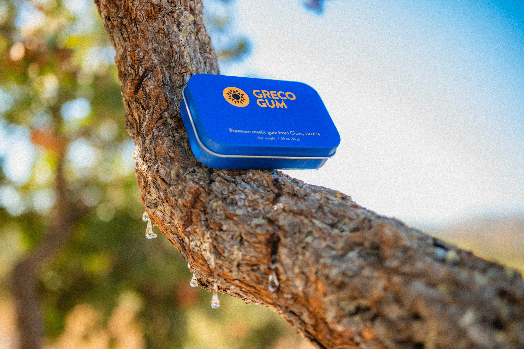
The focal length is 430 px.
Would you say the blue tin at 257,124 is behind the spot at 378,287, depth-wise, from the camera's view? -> Yep.
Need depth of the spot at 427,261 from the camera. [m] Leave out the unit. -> 0.167
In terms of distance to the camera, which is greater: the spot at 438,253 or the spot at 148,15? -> spot at 148,15
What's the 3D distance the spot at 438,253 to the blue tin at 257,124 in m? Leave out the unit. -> 0.121
